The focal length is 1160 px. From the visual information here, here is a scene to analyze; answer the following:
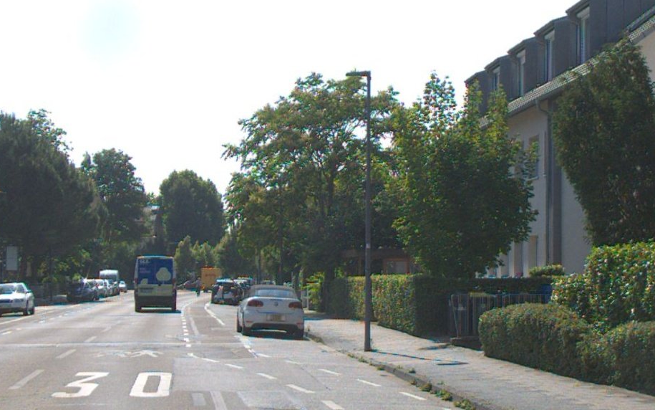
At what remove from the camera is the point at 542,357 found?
19.3 meters

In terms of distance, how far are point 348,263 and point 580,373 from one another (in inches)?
1208

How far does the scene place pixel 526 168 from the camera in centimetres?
3783

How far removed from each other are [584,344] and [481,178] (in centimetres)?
1310

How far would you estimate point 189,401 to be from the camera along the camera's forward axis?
1544cm

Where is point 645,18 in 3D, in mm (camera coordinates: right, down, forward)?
(9029, -5011, 33158)

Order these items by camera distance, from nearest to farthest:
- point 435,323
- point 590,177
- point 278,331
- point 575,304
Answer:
point 575,304 < point 590,177 < point 435,323 < point 278,331

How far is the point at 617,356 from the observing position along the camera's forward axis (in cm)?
1598

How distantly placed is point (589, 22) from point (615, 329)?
1830 centimetres

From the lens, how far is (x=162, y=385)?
694 inches

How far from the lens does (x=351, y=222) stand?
159ft

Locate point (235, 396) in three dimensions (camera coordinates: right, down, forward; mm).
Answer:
(-1297, 2554, 16094)

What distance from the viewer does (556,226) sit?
3425cm

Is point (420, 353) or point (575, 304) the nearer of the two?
point (575, 304)

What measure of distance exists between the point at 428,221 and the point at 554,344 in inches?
473

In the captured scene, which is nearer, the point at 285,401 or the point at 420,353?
the point at 285,401

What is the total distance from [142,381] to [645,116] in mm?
11210

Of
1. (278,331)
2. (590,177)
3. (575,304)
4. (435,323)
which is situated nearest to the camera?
(575,304)

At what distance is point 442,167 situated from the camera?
30.9 meters

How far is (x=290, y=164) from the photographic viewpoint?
181 ft

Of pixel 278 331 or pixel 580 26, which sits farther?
pixel 580 26

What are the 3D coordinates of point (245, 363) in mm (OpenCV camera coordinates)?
(-1621, 2993, 22889)

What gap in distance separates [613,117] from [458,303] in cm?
772
